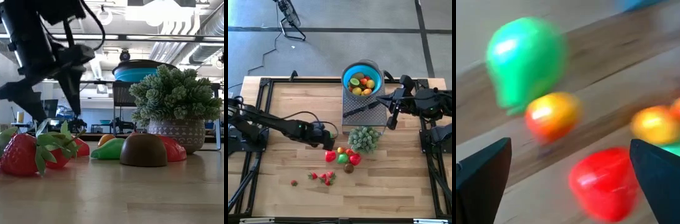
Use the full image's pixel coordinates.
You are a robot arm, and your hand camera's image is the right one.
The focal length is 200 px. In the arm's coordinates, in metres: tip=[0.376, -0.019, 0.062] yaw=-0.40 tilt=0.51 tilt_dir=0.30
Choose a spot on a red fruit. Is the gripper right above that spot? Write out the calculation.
Red fruit: at (603, 183)
Going straight down, the gripper lands at: (548, 140)
Gap right in the image ~ 0.039 m
Gap up in the image ~ -0.033 m
Image right, in the arm's axes = (cos(yaw), sin(yaw)) = (cos(-0.40), sin(-0.40)) = (0.921, -0.389)
Image up, in the arm's axes = (-sin(yaw), cos(yaw)) = (0.389, 0.921)
Move = gap right * image right + gap up * image up = 0.039 * (0.921, -0.389) + (-0.033) * (0.389, 0.921) = (0.023, -0.046) m
Target = tip + move = (0.376, -0.019) + (0.023, -0.046) = (0.399, -0.065) m
Distance to move = sqrt(0.023**2 + (-0.046)**2) = 0.051 m
Lined up (within 0.02 m)? 0.051 >= 0.02, so no
